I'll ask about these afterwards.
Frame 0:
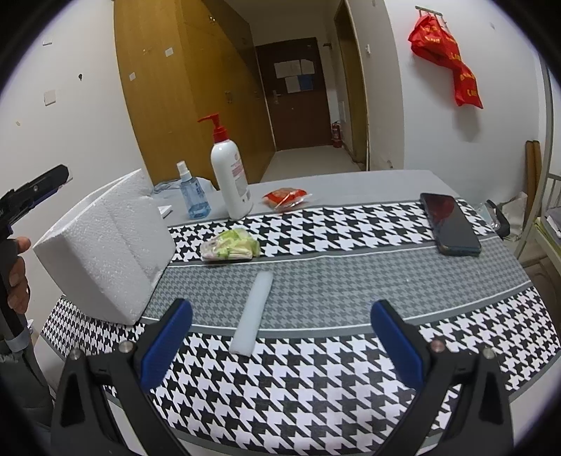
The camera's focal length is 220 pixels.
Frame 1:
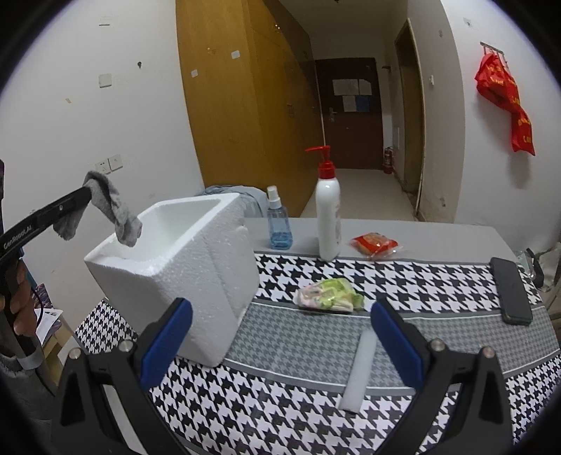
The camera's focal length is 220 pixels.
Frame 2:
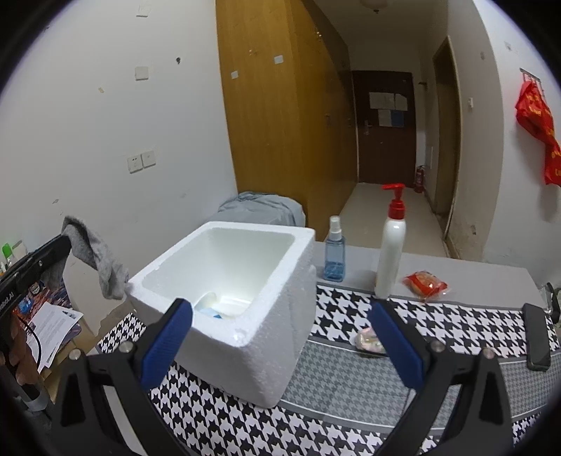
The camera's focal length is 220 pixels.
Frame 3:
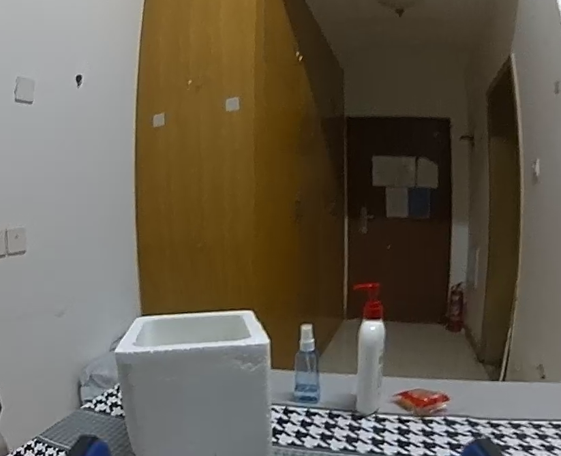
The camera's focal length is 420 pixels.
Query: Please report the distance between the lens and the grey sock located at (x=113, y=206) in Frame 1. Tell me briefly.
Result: Somewhere near 165 millimeters.
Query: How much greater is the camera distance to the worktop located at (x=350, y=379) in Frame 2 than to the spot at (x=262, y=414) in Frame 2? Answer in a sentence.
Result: The worktop located at (x=350, y=379) in Frame 2 is farther by 31 millimeters.
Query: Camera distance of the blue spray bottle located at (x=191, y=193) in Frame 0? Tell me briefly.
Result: Around 411 millimeters.
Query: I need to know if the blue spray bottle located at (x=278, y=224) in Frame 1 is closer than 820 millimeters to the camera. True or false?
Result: True.
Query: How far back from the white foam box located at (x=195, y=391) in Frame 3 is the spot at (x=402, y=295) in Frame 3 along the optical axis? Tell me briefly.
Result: 3609 millimeters.
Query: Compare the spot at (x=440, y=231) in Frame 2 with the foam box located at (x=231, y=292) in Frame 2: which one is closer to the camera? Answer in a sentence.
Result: The foam box located at (x=231, y=292) in Frame 2 is closer to the camera.
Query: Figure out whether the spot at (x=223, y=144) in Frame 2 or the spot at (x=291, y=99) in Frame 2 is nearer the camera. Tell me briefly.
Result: The spot at (x=291, y=99) in Frame 2.
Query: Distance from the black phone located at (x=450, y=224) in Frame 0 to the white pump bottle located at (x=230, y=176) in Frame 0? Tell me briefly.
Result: Estimated: 373 millimeters.
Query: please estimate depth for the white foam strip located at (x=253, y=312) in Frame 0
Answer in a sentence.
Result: I'd estimate 216 millimeters.
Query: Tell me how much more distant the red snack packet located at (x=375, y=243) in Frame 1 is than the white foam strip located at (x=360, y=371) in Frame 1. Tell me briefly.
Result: Roughly 178 millimeters.
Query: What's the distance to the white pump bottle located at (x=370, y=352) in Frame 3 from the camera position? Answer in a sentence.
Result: It's roughly 581 millimeters from the lens.
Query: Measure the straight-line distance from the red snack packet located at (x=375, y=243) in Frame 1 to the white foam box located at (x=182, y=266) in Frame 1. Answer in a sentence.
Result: They're about 327 millimeters apart.
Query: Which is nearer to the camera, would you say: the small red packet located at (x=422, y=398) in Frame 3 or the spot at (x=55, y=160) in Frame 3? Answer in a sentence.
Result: The small red packet located at (x=422, y=398) in Frame 3 is closest.
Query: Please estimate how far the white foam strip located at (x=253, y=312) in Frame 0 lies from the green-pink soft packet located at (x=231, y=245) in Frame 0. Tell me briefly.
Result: approx 111 millimeters
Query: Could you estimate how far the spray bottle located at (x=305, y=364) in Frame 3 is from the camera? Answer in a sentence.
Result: The spray bottle located at (x=305, y=364) in Frame 3 sits about 642 millimeters away.
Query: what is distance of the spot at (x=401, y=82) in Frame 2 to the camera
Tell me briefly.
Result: About 2406 millimeters.
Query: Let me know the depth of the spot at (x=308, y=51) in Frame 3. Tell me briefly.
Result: Around 2665 millimeters.
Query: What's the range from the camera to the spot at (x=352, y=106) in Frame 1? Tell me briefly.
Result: 3001 millimeters.
